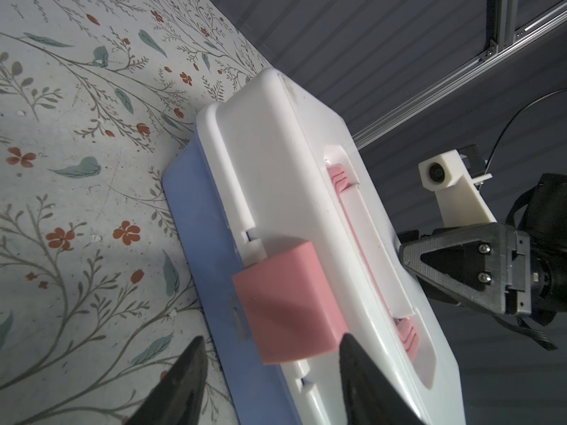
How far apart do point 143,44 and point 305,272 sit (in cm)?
28.0

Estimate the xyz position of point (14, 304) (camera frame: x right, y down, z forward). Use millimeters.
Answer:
(-130, 42, 109)

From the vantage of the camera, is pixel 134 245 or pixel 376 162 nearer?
pixel 134 245

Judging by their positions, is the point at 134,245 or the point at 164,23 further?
the point at 164,23

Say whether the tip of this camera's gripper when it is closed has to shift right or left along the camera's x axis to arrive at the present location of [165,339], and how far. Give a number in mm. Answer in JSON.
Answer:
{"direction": "left", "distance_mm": 74}

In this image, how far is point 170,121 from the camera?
0.769ft

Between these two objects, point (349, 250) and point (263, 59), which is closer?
point (349, 250)

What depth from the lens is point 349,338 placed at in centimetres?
9.0

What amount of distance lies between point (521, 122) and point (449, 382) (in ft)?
2.396

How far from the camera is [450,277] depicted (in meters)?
0.201

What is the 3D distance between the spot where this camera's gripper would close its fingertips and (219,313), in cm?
8.8

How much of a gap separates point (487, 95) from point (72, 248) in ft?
3.025

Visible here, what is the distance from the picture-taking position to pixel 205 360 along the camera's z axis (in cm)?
9.2

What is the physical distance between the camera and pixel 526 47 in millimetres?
646

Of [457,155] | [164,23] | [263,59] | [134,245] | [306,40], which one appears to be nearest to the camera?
[134,245]

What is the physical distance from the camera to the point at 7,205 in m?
0.119

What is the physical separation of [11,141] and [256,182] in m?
0.143

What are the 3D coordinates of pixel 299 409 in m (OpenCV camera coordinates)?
(0.009, 0.102, 0.132)

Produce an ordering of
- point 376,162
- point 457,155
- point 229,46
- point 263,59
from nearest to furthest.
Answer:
1. point 457,155
2. point 229,46
3. point 263,59
4. point 376,162

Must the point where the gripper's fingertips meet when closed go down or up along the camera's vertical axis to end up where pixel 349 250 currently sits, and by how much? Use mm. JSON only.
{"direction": "up", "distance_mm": 33}

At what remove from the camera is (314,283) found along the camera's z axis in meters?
0.120

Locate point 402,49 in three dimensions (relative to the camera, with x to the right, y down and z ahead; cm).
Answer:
(30.1, -38.8, 62.4)

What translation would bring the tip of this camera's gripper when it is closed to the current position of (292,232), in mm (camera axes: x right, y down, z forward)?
(10, -41, 39)

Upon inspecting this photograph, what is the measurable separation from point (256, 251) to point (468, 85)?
0.864 metres

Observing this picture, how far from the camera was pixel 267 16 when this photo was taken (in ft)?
1.638

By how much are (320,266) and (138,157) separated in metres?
0.167

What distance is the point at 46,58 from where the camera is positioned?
16.2 cm
